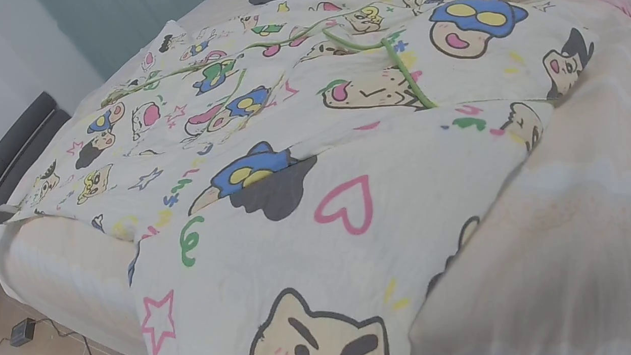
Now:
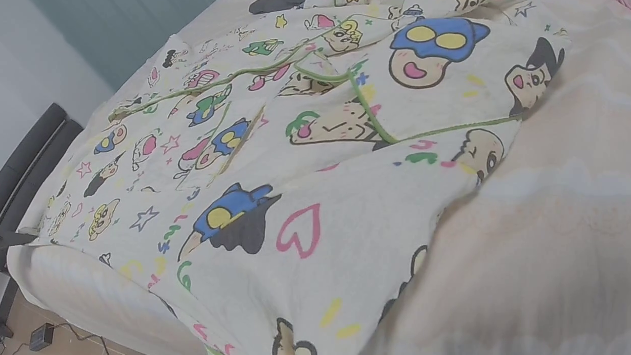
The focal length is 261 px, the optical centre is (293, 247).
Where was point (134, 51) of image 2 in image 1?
[128, 42]
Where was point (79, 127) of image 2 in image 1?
[68, 116]
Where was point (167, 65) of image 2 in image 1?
[164, 50]
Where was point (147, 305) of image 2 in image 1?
[129, 302]
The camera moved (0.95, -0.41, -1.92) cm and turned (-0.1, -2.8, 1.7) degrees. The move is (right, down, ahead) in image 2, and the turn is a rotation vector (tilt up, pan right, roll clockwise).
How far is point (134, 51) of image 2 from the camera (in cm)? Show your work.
Match in image 1: (128, 42)
Lens distortion: too large to triangulate
Depth ≈ 146.0 cm
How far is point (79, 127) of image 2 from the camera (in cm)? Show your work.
Match in image 1: (68, 116)
Lens distortion: too large to triangulate
Depth ≈ 154.2 cm
